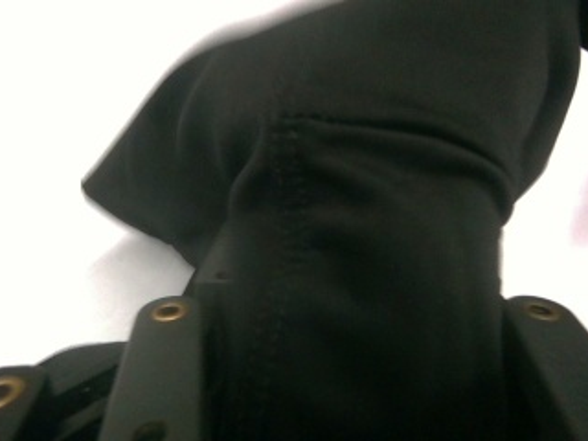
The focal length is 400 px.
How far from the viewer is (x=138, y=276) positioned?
0.578 ft

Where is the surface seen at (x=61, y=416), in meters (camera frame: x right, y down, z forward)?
(-0.037, 0.031, 0.063)

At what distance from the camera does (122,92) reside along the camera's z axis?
0.23m

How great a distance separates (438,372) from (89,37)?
0.28 meters

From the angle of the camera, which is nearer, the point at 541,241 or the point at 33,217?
the point at 33,217

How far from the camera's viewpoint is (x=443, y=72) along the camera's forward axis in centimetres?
7.7

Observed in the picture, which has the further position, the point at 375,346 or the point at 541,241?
the point at 541,241

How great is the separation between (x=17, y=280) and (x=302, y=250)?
0.497 ft

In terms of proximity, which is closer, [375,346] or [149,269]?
[375,346]

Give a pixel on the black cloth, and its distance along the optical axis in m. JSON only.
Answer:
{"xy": [362, 228], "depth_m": 0.067}

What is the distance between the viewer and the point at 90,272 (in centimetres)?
17.2

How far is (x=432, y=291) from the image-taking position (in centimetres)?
6.4

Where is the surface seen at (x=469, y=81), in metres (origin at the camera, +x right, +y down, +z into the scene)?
(0.034, -0.027, 0.077)

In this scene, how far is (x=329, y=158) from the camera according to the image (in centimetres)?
7.0

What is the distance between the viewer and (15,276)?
0.16m

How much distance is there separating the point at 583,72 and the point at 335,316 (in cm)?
43.2

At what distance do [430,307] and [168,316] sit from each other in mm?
47

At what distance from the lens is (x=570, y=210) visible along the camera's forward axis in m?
0.27
